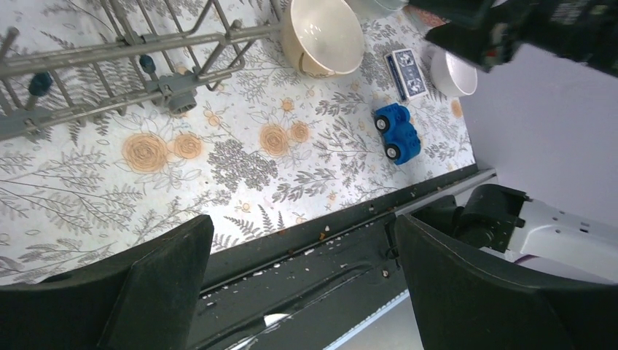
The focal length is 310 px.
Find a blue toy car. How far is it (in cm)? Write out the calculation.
Location: (402, 142)
Opposite edges: (387, 105), (407, 160)
Apparent size = sqrt((407 - 387)^2 + (160 - 105)^2) = 59 px
Physical size ≈ 9.3 cm
Distance = focal length * physical size / apparent size = 310 * 9.3 / 59 = 48.9 cm
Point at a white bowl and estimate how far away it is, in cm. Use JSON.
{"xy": [453, 73], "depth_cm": 62.1}
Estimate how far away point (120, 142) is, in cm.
29.1
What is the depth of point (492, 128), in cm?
70.3
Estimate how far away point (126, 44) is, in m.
0.30
